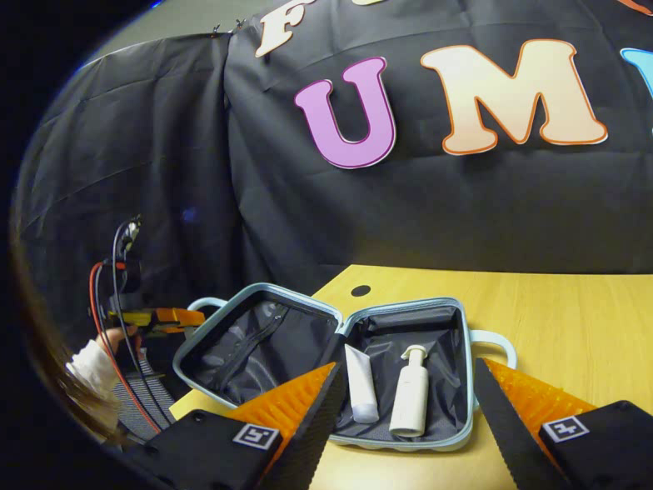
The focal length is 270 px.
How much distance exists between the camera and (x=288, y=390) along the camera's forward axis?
0.376ft

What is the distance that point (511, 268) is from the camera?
0.551 m

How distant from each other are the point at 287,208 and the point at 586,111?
0.933 meters

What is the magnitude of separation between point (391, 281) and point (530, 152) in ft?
1.738

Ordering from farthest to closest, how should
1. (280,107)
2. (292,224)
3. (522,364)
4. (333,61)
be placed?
1. (292,224)
2. (280,107)
3. (333,61)
4. (522,364)

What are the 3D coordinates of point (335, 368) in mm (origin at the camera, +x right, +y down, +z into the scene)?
(1, 78, 137)

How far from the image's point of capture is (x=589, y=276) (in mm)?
391

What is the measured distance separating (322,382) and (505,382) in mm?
93

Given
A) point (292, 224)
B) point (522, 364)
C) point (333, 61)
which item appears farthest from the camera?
point (292, 224)

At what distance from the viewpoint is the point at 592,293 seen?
1.130 ft

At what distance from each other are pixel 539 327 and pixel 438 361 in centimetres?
21.5

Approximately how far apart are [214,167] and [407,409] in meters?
0.981

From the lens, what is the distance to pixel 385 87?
0.541 m

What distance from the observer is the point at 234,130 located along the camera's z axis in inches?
35.07

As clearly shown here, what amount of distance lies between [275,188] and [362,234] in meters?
0.377

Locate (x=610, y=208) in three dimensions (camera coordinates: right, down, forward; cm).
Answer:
(57.9, -10.1, 31.4)

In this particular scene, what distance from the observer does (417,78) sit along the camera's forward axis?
484mm

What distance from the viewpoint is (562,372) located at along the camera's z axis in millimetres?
248

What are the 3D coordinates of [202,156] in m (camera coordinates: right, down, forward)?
(-0.471, -0.352, 0.849)

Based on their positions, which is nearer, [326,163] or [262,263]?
[326,163]

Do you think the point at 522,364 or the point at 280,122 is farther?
the point at 280,122

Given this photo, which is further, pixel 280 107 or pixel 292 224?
pixel 292 224

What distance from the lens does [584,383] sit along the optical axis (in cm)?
20.4
